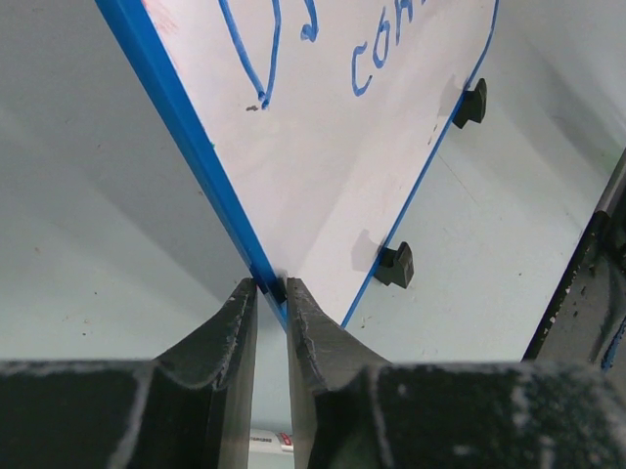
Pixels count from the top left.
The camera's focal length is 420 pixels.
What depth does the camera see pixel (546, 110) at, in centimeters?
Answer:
Approximately 40 cm
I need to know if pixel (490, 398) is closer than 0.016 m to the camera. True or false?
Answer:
False
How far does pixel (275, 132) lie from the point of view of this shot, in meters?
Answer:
Approximately 0.11 m
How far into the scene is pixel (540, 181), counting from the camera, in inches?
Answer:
Approximately 15 in
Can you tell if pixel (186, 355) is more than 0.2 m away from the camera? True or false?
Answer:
False
